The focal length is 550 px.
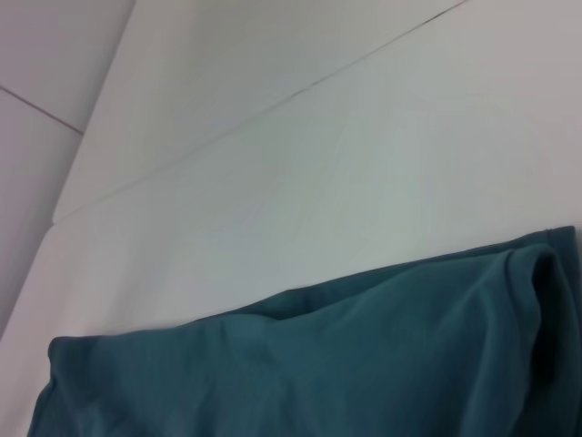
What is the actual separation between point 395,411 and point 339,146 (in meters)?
0.209

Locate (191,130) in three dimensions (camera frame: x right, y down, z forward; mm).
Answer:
(-118, -102, 621)

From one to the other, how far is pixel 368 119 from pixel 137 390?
0.910 feet

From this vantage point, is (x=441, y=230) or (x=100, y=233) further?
(x=100, y=233)

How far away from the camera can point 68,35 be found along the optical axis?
0.996 meters

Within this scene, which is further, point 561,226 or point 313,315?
point 313,315

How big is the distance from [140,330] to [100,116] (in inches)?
21.39

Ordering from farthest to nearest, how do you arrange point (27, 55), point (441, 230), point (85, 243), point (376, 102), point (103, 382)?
1. point (27, 55)
2. point (85, 243)
3. point (103, 382)
4. point (376, 102)
5. point (441, 230)

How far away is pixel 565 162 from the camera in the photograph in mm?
264

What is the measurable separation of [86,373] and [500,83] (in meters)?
0.430

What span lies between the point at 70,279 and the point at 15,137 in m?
0.349

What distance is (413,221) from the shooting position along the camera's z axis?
1.044ft

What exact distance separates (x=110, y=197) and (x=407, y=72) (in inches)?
18.81

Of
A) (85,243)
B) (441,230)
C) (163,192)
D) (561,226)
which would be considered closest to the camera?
(561,226)

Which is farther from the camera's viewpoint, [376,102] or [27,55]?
[27,55]

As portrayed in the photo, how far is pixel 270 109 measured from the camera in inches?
19.87

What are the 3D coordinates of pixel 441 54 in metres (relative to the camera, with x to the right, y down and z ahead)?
(0.095, -0.109, 0.363)

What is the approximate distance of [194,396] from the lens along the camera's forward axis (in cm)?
38.0

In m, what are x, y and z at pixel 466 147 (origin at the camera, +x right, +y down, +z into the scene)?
(0.096, -0.041, 0.312)

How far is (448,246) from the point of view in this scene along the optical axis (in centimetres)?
29.2

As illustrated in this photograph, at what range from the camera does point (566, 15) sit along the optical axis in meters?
0.302

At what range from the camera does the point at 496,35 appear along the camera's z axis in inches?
13.11

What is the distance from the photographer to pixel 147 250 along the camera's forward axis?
0.570m
